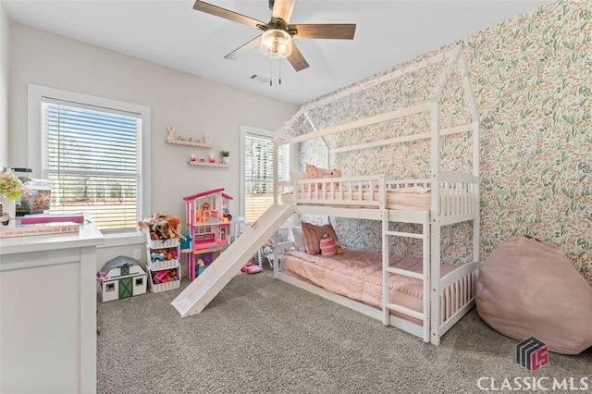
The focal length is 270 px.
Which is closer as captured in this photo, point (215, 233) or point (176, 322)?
point (176, 322)

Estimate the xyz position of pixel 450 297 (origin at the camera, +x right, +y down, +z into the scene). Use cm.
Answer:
(131, 85, 229)

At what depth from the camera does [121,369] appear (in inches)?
67.7

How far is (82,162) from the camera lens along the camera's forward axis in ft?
9.63

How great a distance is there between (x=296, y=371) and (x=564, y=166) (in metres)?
2.72

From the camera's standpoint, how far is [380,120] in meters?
2.39

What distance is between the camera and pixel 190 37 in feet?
9.19

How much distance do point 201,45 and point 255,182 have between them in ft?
6.77

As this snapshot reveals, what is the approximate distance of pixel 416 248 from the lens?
3.26 metres

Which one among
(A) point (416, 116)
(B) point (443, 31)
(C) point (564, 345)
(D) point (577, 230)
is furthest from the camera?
(A) point (416, 116)

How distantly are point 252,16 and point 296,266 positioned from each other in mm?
2680

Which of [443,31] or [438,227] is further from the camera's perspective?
[443,31]

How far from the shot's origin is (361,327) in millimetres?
2273

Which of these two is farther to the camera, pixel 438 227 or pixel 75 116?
pixel 75 116

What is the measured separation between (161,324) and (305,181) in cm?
197

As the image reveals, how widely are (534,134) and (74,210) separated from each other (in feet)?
15.1

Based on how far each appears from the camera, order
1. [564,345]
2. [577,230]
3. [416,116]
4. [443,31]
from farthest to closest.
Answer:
[416,116] → [443,31] → [577,230] → [564,345]

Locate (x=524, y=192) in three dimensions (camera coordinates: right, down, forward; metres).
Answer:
(2.10, -0.04, 2.49)

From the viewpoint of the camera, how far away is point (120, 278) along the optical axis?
2.82 m

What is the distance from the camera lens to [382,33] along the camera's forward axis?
272 centimetres

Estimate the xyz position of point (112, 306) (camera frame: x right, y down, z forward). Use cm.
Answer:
(-179, 107, 263)

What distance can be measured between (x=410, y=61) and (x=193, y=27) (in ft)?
8.00

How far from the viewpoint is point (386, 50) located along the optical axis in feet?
9.91
